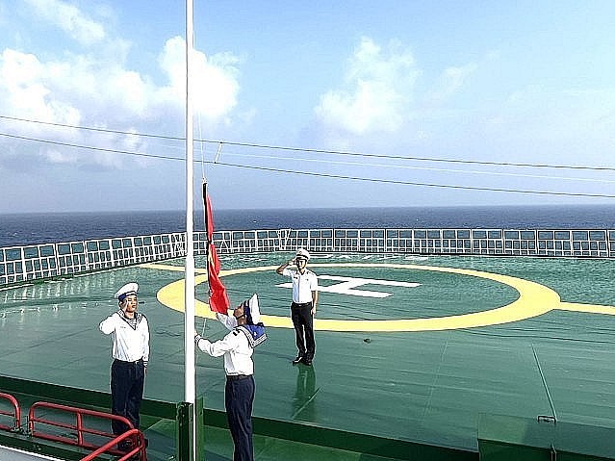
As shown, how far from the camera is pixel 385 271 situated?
1878cm

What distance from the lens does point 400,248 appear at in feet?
86.7

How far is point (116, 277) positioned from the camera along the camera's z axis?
18.3 meters

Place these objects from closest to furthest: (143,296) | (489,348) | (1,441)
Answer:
(1,441)
(489,348)
(143,296)

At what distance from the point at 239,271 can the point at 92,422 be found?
1280 centimetres

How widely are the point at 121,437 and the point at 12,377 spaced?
3813 millimetres

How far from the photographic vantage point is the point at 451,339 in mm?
9832

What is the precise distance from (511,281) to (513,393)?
992cm

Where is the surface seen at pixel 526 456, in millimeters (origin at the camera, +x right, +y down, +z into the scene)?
(1685, 1741, 4208)

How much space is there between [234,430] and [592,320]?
9225 millimetres

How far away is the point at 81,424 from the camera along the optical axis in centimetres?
556

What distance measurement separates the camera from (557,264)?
20028mm

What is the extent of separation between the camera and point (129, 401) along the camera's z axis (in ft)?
17.9

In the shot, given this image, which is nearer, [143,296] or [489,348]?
[489,348]

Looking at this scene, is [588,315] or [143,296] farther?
[143,296]

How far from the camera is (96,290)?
51.2 ft

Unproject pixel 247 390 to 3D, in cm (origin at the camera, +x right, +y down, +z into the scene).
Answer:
(-54, 143, 479)

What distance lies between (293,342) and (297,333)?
1541mm

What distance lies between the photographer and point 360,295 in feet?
46.7

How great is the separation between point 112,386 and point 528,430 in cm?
396

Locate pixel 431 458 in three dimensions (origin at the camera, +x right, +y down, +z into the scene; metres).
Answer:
(1.24, 2.28, 5.43)

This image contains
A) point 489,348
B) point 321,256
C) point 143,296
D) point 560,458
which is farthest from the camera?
point 321,256

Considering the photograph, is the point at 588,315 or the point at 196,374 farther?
the point at 588,315
